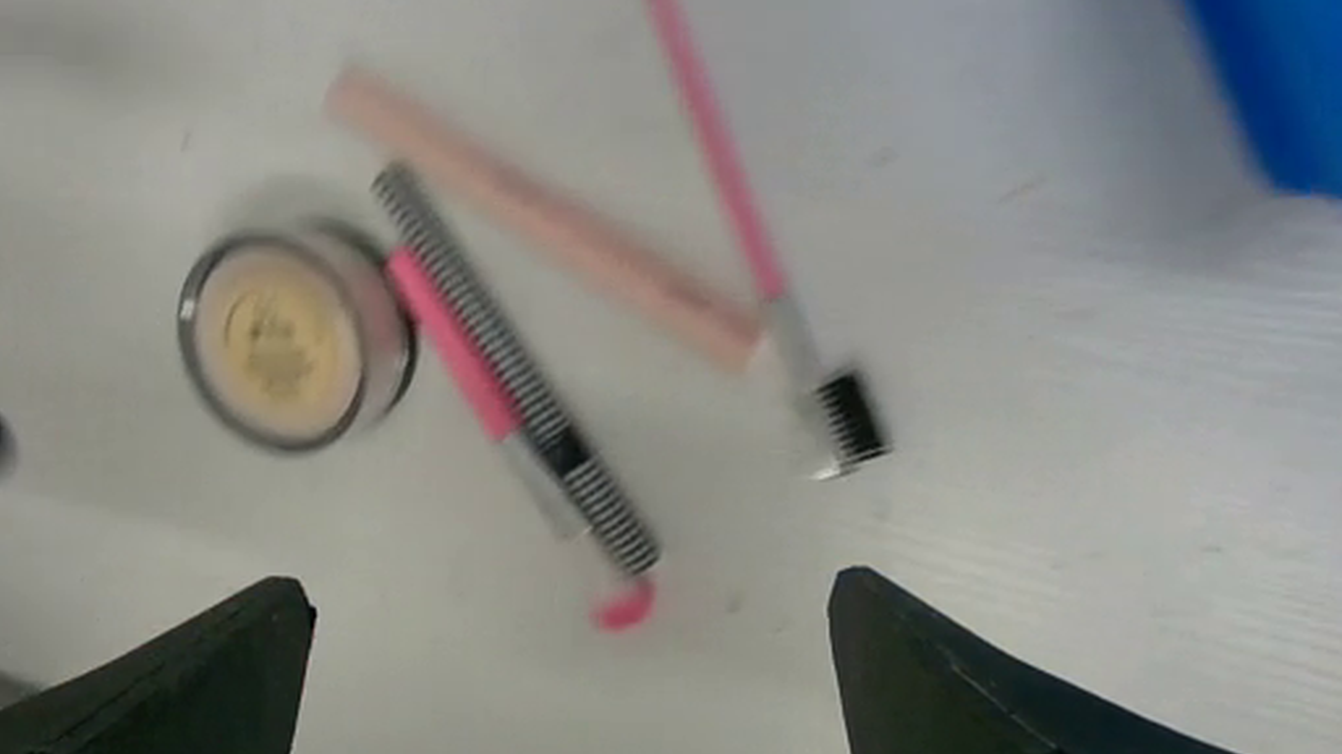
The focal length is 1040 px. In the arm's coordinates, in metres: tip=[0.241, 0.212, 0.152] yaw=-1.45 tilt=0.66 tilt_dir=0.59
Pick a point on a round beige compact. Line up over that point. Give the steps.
Round beige compact: at (294, 325)
Spot straight below the gripper: (753, 389)
Offset right in the image ≈ -0.119 m
Offset up in the image ≈ 0.016 m
Image right, in the arm's axes = (cos(yaw), sin(yaw)) = (cos(-1.45), sin(-1.45)) = (0.121, -0.993)
Image up, in the arm's axes = (-sin(yaw), cos(yaw)) = (0.993, 0.121)
Move = offset right × image right + offset up × image up = -0.119 × (0.121, -0.993) + 0.016 × (0.993, 0.121) = (0.001, 0.120) m
Target = tip + move = (0.241, 0.212) + (0.001, 0.120) = (0.242, 0.332) m
Length of the move = √(0.001² + 0.120²) = 0.120 m
Lined up to begin with (within 0.02 m)? 0.120 ≥ 0.02, so no
